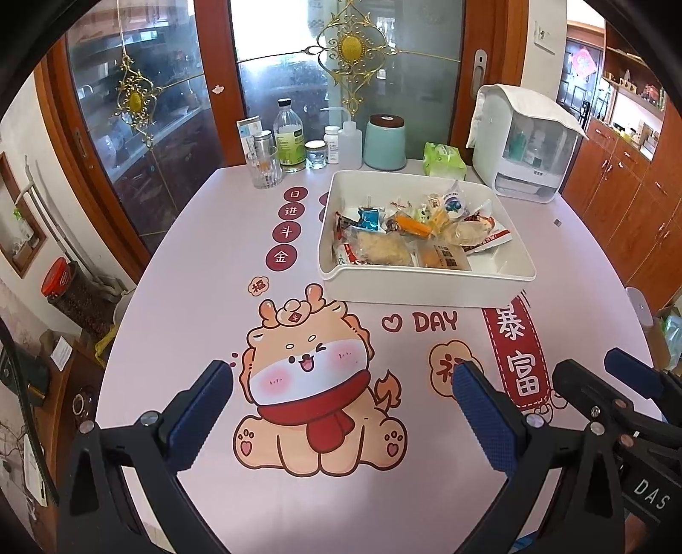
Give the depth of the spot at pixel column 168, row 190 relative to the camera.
82.7 cm.
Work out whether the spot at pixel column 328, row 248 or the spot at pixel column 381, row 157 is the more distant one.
The spot at pixel column 381, row 157.
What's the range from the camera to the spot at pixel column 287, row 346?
34.4 cm.
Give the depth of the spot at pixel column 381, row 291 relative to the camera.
35.0 cm.
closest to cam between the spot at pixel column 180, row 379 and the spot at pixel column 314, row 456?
The spot at pixel column 314, row 456.
